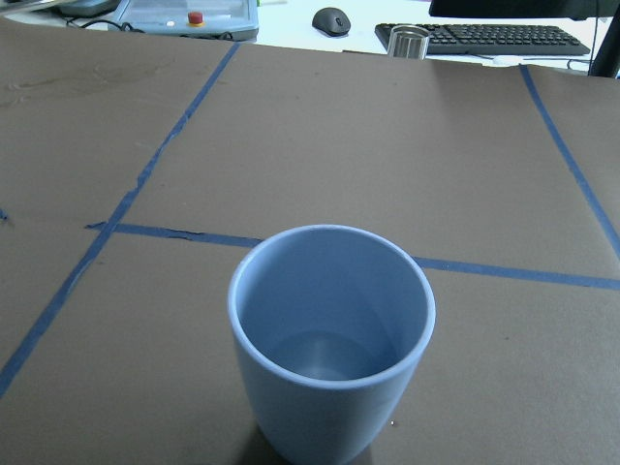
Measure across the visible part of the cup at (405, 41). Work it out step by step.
Real size ≈ 5.5 cm
Opposite edges: (389, 39), (427, 44)
Apparent size = √((427 − 389)² + (44 − 39)²) = 38 px
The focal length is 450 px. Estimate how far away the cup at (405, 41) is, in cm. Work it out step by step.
Depth = focal length × real size / apparent size = 450 × 5.5 / 38 = 65.1 cm
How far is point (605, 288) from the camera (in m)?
0.32
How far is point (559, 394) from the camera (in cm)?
25.8
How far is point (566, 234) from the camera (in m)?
0.36
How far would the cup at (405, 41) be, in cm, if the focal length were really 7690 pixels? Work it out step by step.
Depth = focal length × real size / apparent size = 7690 × 5.5 / 38 = 1113.0 cm
